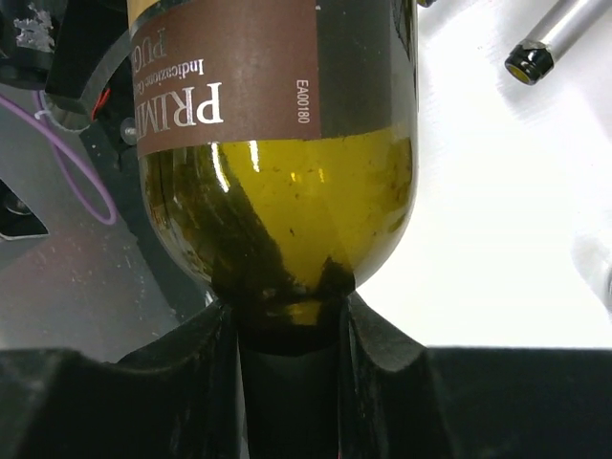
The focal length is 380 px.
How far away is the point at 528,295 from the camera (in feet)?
1.101

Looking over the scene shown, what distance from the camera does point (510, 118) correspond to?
1.017 feet

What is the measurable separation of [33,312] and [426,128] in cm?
59.6

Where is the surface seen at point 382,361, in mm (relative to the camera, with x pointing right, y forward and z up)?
(12, 63, -22)

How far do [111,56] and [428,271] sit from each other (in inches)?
12.20

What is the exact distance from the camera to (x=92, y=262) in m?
0.493

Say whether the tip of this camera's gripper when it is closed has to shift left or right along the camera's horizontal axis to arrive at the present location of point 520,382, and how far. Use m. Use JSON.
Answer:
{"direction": "right", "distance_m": 0.024}

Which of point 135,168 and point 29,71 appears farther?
point 135,168

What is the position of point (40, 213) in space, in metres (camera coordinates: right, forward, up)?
(-0.364, 0.504, 0.024)

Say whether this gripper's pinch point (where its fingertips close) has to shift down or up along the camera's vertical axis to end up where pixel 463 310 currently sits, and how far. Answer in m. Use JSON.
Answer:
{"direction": "down", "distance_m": 0.055}

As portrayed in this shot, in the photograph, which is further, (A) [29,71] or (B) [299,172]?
(A) [29,71]

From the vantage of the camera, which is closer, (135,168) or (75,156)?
(75,156)

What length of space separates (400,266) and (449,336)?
0.084 meters

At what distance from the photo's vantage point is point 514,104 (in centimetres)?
30.7

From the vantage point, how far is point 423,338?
1.229 feet

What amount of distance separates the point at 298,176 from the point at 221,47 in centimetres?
3.0

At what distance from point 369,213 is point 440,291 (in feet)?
0.963

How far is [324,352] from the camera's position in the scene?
0.105 metres

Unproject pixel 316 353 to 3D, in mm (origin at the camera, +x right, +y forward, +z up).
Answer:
(2, 104, -34)

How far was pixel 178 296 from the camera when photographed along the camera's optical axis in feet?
1.509

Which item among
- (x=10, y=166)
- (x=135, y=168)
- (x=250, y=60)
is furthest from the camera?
(x=10, y=166)

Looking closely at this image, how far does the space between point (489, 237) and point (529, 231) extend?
0.033 meters

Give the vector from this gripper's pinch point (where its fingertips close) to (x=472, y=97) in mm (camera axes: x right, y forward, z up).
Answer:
(145, 166, 133)

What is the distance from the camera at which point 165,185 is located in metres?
0.092

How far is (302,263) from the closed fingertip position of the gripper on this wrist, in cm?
5.7

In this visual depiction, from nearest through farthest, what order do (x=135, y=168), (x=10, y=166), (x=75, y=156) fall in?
(x=75, y=156), (x=135, y=168), (x=10, y=166)

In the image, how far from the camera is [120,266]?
1.572 ft
